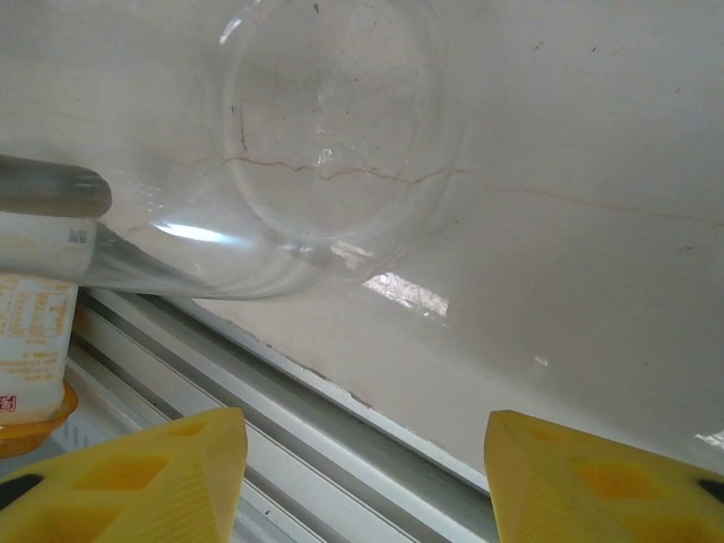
Question: quick q: the spot at <369, 172> farther from cam than the spot at <684, 194>?
Answer: yes

Question: Straight-line distance, the spot at <369, 172> to the spot at <424, 126> (millimetres)?
Answer: 23

Question: What's the camera depth reading for the spot at <673, 267> (millimetres)?
Answer: 104

Question: By how much does the camera's distance to the spot at <145, 123> exceed its distance to the spot at <424, 126> (millimetres)?
Answer: 65

